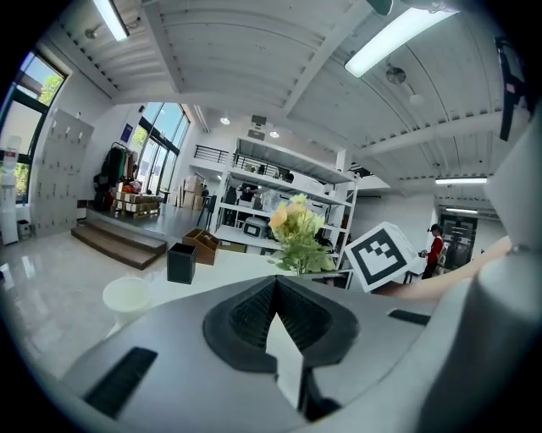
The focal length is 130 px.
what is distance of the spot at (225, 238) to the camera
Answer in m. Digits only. 1.42
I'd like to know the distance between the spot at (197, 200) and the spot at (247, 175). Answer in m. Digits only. 4.56
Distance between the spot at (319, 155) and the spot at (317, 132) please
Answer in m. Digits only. 5.75
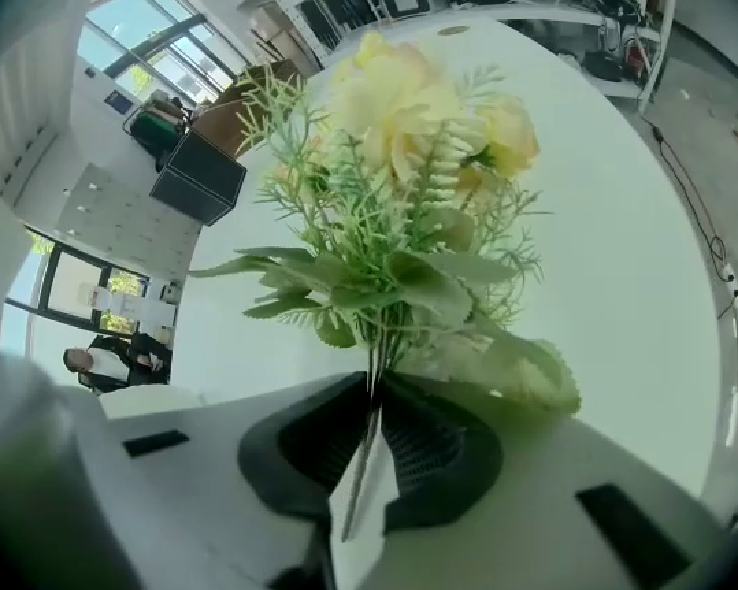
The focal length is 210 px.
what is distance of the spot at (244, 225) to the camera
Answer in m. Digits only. 0.24
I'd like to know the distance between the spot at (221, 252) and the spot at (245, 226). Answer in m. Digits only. 0.06
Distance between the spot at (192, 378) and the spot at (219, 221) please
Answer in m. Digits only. 0.24
